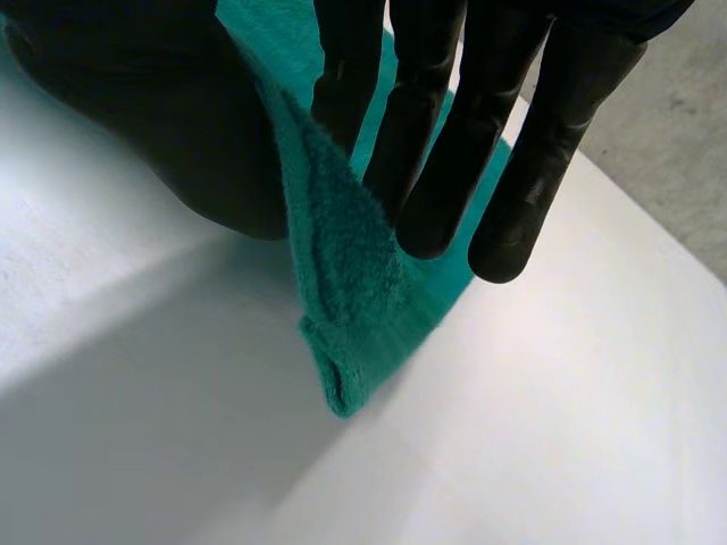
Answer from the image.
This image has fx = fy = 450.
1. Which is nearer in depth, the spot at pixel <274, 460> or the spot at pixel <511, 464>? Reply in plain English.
Of the spot at pixel <274, 460> and the spot at pixel <511, 464>, the camera is closer to the spot at pixel <274, 460>.
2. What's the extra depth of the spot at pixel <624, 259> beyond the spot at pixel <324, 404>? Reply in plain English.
The range offset of the spot at pixel <624, 259> beyond the spot at pixel <324, 404> is 259 millimeters.
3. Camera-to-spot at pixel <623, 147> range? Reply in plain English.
From the viewpoint of this photo, the spot at pixel <623, 147> is 559 millimeters away.
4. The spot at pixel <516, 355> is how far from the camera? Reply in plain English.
The photo places the spot at pixel <516, 355> at a depth of 240 millimeters.
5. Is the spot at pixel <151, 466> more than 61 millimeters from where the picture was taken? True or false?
True.
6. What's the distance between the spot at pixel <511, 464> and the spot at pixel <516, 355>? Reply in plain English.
A straight line from the spot at pixel <511, 464> to the spot at pixel <516, 355> would be 63 millimeters long.
